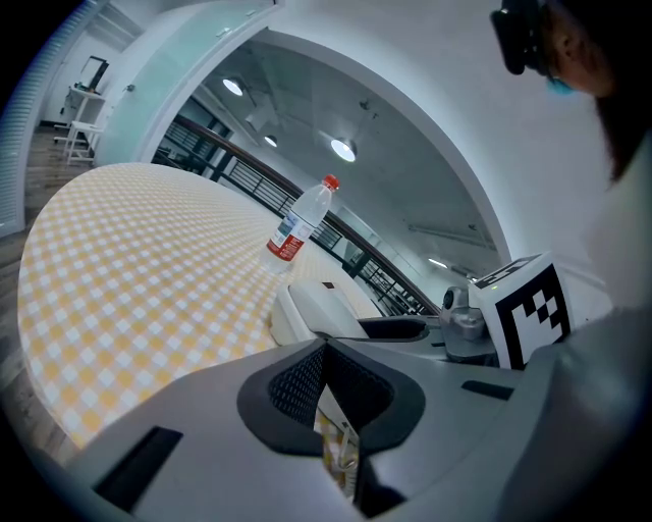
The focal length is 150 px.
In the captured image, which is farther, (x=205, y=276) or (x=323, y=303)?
(x=205, y=276)

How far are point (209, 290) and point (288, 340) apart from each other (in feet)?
0.380

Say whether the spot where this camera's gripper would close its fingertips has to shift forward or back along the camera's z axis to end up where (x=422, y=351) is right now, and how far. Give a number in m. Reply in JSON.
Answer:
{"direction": "back", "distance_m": 0.027}

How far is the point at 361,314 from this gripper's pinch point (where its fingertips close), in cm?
38.8

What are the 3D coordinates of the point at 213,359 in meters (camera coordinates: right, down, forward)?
(-0.099, 0.087, 0.105)

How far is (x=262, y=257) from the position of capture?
0.996 feet

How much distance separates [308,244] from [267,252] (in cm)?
50.8

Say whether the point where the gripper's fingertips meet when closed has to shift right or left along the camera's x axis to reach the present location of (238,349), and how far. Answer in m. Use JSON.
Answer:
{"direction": "left", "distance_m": 0.095}

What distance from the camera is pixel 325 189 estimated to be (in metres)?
0.280

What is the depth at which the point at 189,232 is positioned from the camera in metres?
0.215

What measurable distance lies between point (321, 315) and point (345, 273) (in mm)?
706

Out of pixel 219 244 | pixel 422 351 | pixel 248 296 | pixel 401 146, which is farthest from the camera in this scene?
pixel 401 146

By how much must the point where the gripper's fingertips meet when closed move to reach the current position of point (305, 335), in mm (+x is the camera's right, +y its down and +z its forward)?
(-27, 18, 28)

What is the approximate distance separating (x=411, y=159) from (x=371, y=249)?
313.4 cm

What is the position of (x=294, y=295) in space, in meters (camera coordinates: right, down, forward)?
(-0.030, 0.033, 0.151)

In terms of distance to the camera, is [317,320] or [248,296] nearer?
[317,320]

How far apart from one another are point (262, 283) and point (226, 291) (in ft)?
0.240

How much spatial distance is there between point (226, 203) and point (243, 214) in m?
0.075

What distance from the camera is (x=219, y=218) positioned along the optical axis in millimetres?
339

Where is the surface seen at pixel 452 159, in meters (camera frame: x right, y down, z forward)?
(1.162, -0.932, 1.000)

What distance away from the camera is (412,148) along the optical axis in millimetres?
2491

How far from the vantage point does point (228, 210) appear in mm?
427

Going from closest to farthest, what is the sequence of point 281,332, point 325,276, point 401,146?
point 281,332 < point 325,276 < point 401,146

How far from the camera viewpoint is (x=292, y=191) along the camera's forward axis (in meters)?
1.008

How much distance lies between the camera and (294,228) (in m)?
0.282

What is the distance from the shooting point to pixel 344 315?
0.485 feet

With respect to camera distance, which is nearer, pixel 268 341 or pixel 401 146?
pixel 268 341
